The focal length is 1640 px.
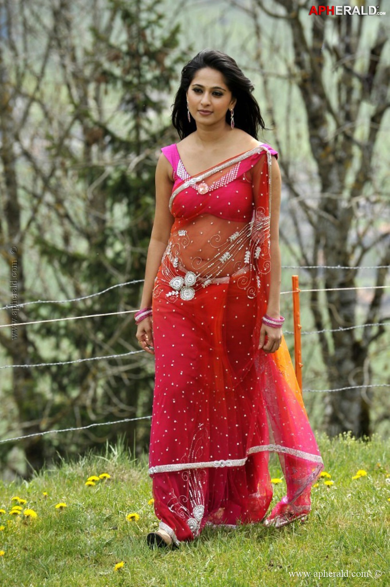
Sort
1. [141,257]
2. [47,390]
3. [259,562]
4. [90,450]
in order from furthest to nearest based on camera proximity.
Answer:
[47,390]
[141,257]
[90,450]
[259,562]

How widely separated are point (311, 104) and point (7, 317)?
8203 millimetres

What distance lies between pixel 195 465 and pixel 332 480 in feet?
5.70

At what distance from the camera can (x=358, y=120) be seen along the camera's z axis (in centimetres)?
2083

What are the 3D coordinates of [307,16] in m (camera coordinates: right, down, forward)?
(1.66, -4.07, 24.08)

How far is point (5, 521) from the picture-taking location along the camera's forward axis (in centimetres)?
750

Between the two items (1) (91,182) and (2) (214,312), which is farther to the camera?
(1) (91,182)

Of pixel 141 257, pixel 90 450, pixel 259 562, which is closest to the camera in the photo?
pixel 259 562

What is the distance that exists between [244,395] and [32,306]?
16111 millimetres

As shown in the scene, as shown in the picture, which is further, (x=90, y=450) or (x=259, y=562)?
(x=90, y=450)

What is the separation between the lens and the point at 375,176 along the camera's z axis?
84.7 ft

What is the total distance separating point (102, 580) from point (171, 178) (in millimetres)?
1930

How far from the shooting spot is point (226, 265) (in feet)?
23.3

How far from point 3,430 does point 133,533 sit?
745 inches

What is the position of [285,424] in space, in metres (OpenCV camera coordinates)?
(0.40, 0.58, 7.28)

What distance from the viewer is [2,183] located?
2736 centimetres

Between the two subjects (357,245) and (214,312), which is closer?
(214,312)

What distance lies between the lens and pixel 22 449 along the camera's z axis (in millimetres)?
24875

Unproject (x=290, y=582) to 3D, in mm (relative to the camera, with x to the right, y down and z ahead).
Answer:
(337, 1021, 5781)

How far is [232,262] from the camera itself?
7.10 metres

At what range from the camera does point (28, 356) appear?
82.9 feet

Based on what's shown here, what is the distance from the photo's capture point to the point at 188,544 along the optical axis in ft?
22.2

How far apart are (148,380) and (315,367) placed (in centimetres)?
646
